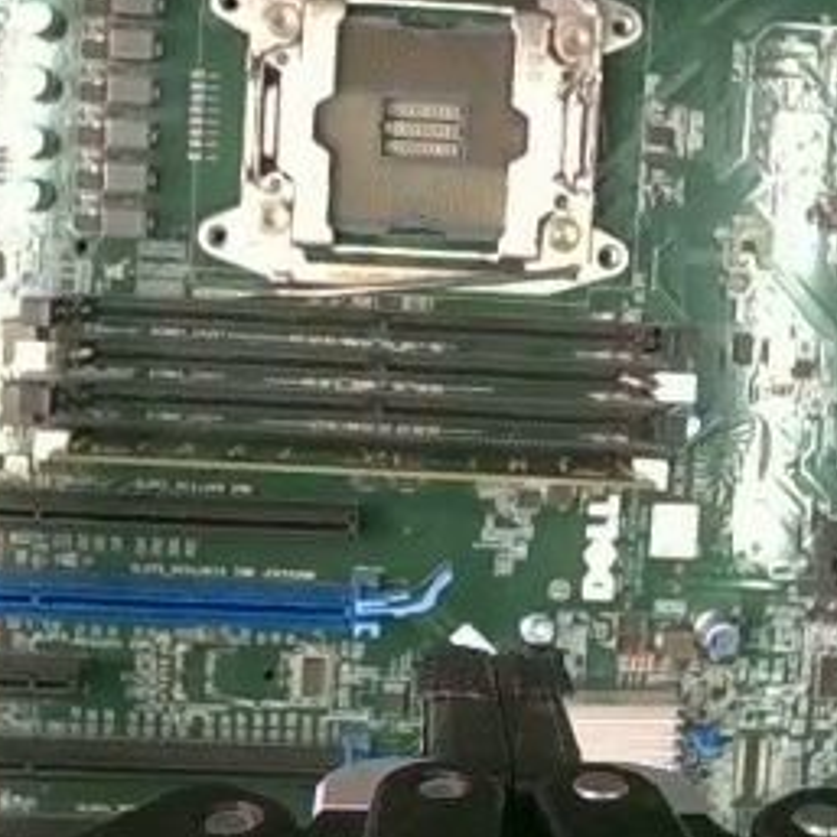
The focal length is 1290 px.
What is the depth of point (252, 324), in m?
0.307
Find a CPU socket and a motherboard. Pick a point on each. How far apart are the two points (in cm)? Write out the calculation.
CPU socket: pixel (425, 102), depth ≈ 30.7 cm
Motherboard: pixel (366, 226), depth ≈ 30.7 cm
Difference across the image ≈ 3.3 cm
Depth difference = 30.7 - 30.7 = 0.0 cm
Total distance = √(difference across the image² + depth difference²) = √(3.3² + 0.0²) = 3.3 cm
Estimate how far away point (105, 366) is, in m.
0.305
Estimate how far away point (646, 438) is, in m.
0.310
